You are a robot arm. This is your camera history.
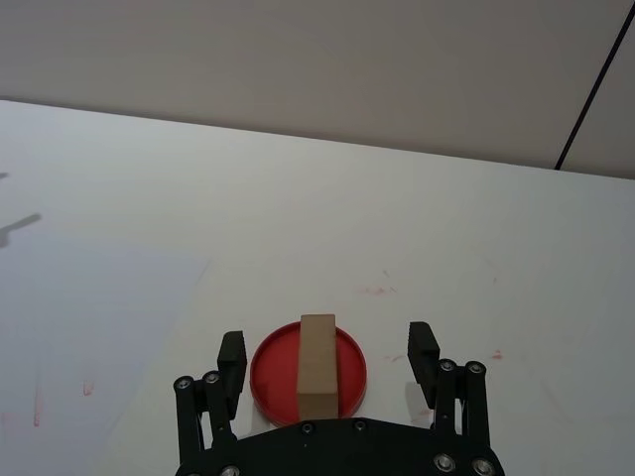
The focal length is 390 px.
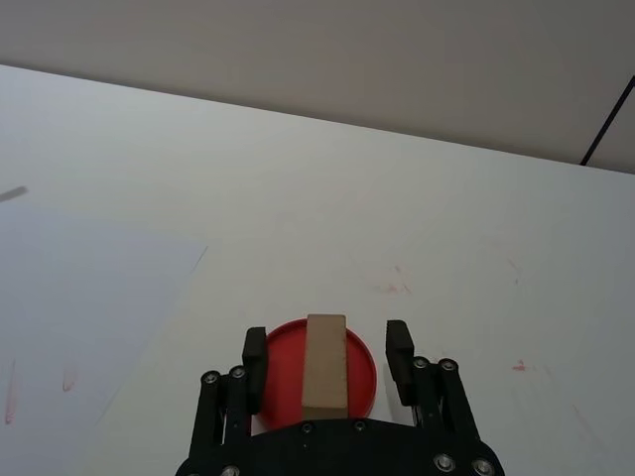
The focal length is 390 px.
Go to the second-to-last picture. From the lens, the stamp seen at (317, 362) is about 17.6 cm away.
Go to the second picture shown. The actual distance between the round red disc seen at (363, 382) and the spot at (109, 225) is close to 20.4 cm.
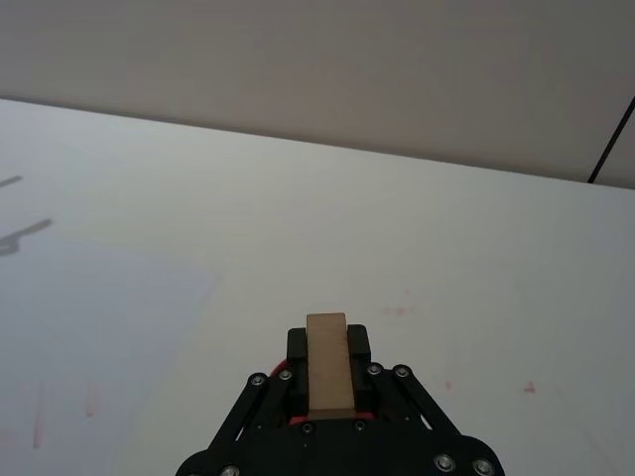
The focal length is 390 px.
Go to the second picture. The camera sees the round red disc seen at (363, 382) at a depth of 19.2 cm.
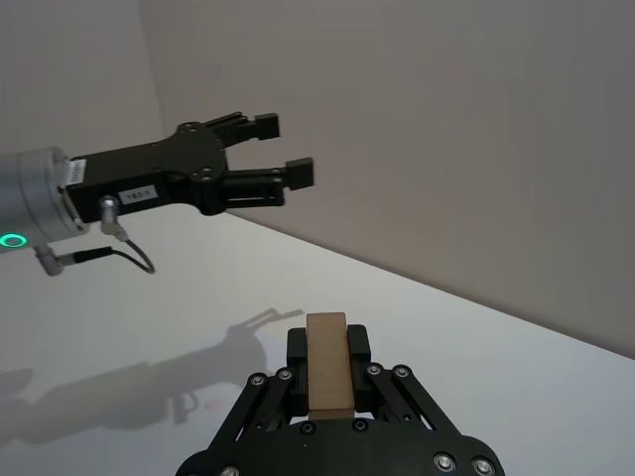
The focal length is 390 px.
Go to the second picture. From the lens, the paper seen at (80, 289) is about 23.4 cm away.
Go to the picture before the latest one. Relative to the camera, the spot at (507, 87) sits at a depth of 31.3 cm.
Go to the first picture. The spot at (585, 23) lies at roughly 28.4 cm from the camera.
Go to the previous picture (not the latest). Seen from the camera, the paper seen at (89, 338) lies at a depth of 23.5 cm.
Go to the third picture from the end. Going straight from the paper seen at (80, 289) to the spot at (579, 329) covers 29.6 cm.
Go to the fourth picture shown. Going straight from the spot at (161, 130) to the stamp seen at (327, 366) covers 72.0 cm.
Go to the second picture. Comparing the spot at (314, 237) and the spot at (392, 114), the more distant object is the spot at (392, 114).
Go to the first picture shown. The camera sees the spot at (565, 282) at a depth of 26.9 cm.
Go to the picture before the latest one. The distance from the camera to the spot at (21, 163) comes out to 38.1 cm.
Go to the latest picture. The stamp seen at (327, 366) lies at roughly 15.1 cm from the camera.
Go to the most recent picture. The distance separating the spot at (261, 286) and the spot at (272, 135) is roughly 23.3 cm.
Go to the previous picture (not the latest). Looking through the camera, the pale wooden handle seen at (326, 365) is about 15.0 cm away.
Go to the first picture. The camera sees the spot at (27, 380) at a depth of 21.7 cm.
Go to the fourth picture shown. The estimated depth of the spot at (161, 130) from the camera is 75.1 cm.
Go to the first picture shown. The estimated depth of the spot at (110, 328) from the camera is 24.2 cm.
